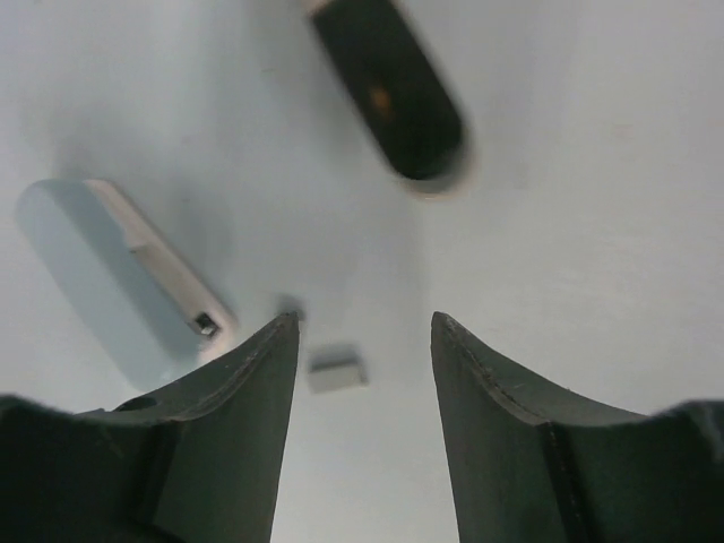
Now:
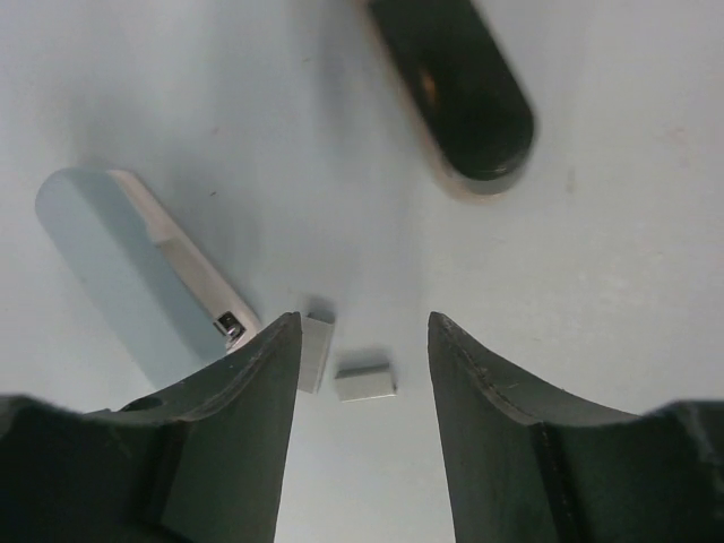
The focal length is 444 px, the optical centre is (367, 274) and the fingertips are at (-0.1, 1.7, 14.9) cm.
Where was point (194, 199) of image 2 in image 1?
[168, 206]
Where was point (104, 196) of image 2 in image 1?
[81, 205]
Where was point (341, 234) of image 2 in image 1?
[307, 235]
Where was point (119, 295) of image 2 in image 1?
[95, 298]
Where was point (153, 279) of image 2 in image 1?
[127, 283]
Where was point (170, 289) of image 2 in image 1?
[144, 291]
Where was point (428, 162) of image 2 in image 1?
[382, 164]
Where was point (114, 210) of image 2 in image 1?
[90, 218]
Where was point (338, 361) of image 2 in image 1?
[311, 356]
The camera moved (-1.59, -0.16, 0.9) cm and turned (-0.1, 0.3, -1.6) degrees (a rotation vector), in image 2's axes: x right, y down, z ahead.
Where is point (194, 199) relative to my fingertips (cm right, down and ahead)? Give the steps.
Same point in image 1: (168, 206)
Lens distortion: small
With the camera's turn undone = (168, 206) rotated by (0.1, -0.3, 1.6) degrees = (167, 199)
Shift in x = 167 - 194 = -27 px
Pixels from centre = 167 - 367 = -200 px
Depth = (focal length · move right - pixels from centre · move ahead) / shift = (444 · (-1.59) - (-200) · 0.9) / (-27) = (-705.96 - (-180)) / (-27) = -525.96 / (-27) = 19.5 cm
Right of the camera = (x - centre x) · depth / focal length = (194 - 367) · 19.5 / 444 = -7.6 cm
Down from the camera = (y - centre y) · depth / focal length = (199 - 274) · 19.5 / 444 = -3.3 cm
Offset = (right, down, depth) - fingertips = (-7.6, -3.3, 19.5) - (-0.1, 1.7, 14.9) = (-7.5, -5.0, 4.6) cm
Would the fingertips close on that exact spot? no
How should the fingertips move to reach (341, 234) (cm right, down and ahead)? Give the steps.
Same point in image 1: (307, 235)
Lens distortion: small
With the camera's turn undone = (307, 235) rotated by (0.1, -0.3, 1.6) degrees = (306, 232)
Shift in x = 306 - 341 = -35 px
Pixels from centre = 306 - 367 = -61 px
Depth = (focal length · move right - pixels from centre · move ahead) / shift = (444 · (-1.59) - (-61) · 0.9) / (-35) = (-705.96 - (-54.9)) / (-35) = -651.06 / (-35) = 18.6 cm
Right of the camera = (x - centre x) · depth / focal length = (341 - 367) · 18.6 / 444 = -1.1 cm
Down from the camera = (y - centre y) · depth / focal length = (234 - 274) · 18.6 / 444 = -1.7 cm
Offset = (right, down, depth) - fingertips = (-1.1, -1.7, 18.6) - (-0.1, 1.7, 14.9) = (-1.0, -3.4, 3.7) cm
Would the fingertips close on that exact spot? no
